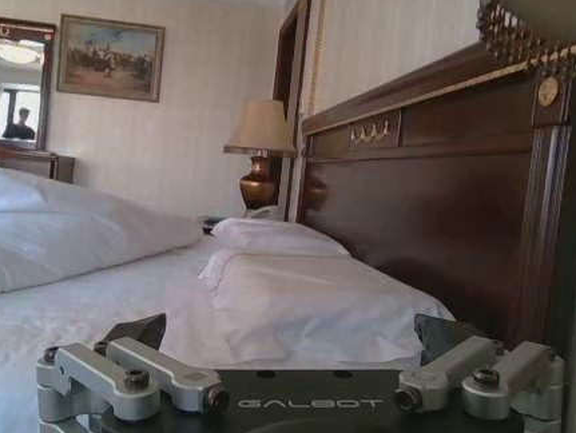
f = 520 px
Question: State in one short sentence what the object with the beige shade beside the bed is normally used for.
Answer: It is normally used to light the room.

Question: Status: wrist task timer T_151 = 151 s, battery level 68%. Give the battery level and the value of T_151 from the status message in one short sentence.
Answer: The battery level is 68% and T_151 is 151 s.

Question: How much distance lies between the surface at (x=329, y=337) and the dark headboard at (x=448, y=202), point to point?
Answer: 0.451 m

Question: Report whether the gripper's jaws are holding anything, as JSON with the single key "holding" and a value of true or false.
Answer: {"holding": false}

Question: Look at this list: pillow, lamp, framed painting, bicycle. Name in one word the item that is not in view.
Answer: Bicycle

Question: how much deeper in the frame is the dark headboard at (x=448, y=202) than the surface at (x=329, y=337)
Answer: 0.269 m

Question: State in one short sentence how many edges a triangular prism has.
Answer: A triangular prism has nine edges.

